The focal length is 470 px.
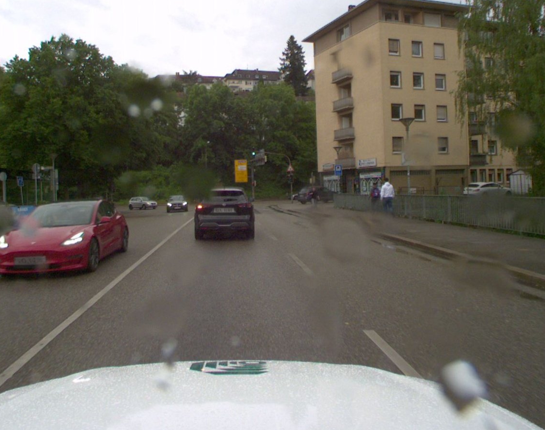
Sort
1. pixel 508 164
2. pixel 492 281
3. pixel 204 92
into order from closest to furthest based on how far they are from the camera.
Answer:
pixel 492 281, pixel 508 164, pixel 204 92

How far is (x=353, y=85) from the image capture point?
44646 mm

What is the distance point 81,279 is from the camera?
26.1 feet

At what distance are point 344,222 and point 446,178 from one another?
28503 mm

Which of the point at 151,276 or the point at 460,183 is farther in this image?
the point at 460,183

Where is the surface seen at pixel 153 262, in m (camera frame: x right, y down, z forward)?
(-2.46, 0.95, 9.37)

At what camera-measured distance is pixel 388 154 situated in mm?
41404

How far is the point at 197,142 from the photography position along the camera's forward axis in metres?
75.9

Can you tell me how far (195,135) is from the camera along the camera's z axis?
77.3 metres

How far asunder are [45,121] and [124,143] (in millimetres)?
6869

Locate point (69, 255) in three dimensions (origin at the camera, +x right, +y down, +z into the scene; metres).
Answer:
(-3.86, 0.76, 8.51)

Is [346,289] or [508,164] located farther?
[508,164]

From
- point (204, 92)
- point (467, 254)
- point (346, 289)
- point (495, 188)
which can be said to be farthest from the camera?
point (204, 92)

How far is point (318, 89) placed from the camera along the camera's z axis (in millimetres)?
50156

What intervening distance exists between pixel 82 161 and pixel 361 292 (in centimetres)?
3558

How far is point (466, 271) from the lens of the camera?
8639 millimetres

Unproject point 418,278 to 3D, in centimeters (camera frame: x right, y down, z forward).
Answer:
(227, 98, 786)

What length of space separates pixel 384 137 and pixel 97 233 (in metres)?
35.4

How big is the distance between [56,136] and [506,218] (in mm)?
34190

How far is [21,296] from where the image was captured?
21.7ft

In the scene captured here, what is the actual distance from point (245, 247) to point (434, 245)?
446 centimetres

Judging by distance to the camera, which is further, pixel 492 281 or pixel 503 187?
pixel 503 187

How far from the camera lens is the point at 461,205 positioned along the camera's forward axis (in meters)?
16.3
